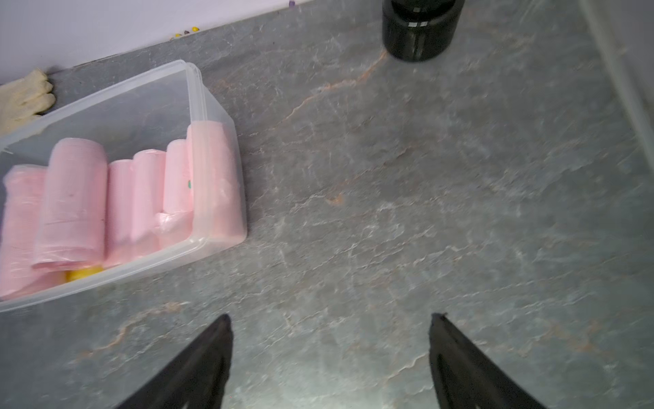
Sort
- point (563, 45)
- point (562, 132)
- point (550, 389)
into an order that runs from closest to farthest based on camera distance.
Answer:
point (550, 389) → point (562, 132) → point (563, 45)

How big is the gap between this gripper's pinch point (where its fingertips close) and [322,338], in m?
0.170

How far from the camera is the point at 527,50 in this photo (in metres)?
0.269

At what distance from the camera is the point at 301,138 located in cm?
30.1

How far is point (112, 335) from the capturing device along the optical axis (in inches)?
11.50

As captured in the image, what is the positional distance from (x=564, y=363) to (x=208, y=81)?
1.711 feet

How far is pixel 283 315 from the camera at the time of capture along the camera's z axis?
0.256 meters

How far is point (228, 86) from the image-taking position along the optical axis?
1.135 feet

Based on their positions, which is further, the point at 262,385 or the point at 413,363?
the point at 262,385

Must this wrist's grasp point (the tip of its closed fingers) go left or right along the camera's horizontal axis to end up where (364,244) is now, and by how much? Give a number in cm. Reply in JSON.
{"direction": "right", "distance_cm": 4.1}

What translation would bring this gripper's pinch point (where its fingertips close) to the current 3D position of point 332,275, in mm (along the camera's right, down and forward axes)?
(5, 27, 159)

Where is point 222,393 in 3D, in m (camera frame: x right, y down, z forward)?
(-0.041, 0.071, 0.090)

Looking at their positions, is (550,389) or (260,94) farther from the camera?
(260,94)

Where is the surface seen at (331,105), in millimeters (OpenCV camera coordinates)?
(6, -117, 304)

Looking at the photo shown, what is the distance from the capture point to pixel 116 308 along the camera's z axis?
0.985ft

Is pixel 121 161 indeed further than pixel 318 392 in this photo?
Yes

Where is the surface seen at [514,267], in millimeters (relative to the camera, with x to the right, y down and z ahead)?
(183, 61, 224)

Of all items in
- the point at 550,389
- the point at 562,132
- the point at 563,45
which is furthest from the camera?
the point at 563,45

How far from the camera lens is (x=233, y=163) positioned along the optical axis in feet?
0.882

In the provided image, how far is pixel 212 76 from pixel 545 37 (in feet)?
1.457

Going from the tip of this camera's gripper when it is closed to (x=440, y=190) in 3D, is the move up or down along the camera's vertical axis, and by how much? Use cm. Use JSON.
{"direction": "up", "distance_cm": 6.1}

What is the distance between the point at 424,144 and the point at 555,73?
0.160m

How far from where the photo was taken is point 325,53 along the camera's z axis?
0.324m

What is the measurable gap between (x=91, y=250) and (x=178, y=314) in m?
0.113

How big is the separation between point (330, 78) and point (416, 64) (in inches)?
4.41

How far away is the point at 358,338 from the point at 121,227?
0.973ft

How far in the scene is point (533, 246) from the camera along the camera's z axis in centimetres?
22.4
